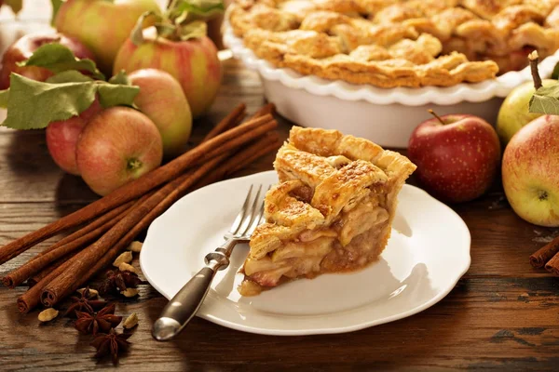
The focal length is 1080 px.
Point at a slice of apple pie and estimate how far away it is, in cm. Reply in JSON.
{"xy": [324, 208], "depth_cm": 66.8}
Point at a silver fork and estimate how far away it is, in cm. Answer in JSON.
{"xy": [208, 272], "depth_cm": 63.5}
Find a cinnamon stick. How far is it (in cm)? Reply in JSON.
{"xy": [136, 218], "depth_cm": 73.2}
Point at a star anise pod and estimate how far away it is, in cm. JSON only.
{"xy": [97, 321], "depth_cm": 62.8}
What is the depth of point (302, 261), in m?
0.674
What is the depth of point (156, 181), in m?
0.764
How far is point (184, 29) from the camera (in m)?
0.894
